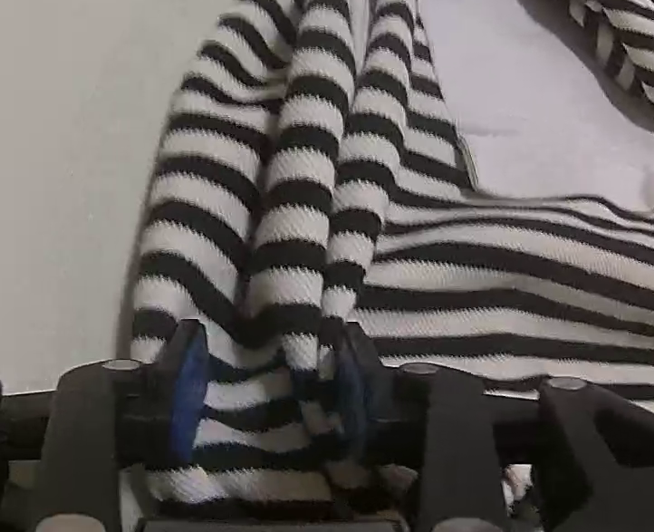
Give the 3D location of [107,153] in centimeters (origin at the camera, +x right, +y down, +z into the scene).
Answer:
(-6.7, -3.4, 19.6)

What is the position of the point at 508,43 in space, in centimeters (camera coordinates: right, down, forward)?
(8.1, -9.5, 27.8)

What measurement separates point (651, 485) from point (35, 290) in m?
0.161

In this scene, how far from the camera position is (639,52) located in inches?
10.86

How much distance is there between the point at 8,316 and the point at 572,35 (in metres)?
0.271

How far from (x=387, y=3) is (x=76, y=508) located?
0.215 meters

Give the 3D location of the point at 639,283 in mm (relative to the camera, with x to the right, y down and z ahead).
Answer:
(114, 9, 226)

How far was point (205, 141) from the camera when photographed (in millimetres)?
198

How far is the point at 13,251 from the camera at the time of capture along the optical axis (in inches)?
6.94

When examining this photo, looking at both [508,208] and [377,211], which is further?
[508,208]

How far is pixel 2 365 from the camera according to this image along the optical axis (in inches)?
6.54

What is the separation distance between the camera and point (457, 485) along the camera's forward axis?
0.073 m

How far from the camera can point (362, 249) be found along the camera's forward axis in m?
0.189

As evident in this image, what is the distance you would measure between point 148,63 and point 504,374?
0.154 m

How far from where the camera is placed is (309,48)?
0.207 m

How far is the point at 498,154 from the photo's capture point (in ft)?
0.784

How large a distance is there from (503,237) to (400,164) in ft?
0.138

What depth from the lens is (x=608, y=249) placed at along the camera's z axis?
222 millimetres
